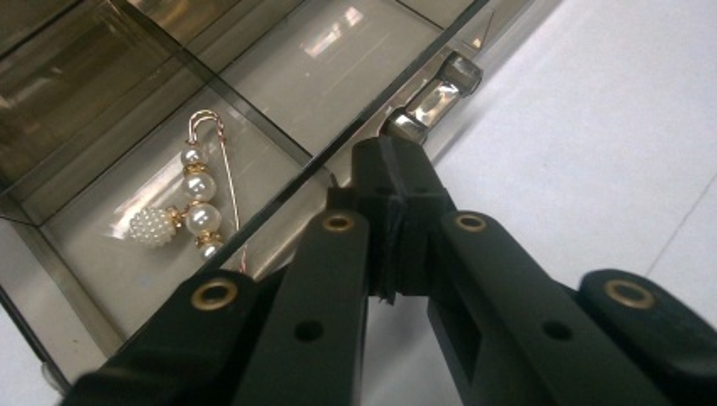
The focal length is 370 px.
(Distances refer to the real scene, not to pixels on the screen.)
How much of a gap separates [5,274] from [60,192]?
0.095 feet

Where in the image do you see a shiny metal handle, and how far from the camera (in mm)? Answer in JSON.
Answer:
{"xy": [433, 100], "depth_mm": 104}

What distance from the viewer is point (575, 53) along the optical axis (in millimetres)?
124

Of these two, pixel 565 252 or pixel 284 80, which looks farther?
pixel 284 80

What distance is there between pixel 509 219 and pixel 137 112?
131mm

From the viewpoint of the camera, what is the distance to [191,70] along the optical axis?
0.136 meters

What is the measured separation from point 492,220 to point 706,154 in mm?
82

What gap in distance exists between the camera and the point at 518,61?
126 mm

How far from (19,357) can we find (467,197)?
137 millimetres

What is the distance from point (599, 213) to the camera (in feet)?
0.342

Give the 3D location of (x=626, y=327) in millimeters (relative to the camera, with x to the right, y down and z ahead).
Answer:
(39, 18, 53)

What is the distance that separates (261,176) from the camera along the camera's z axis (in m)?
0.119

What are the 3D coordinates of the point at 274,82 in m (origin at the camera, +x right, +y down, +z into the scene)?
(-0.030, -0.044, 0.132)

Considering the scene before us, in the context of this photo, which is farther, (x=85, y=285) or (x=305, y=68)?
(x=305, y=68)

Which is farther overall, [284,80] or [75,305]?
[284,80]

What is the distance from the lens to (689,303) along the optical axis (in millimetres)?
94

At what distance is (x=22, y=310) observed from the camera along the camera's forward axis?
10.8cm

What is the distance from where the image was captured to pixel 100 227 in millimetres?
116
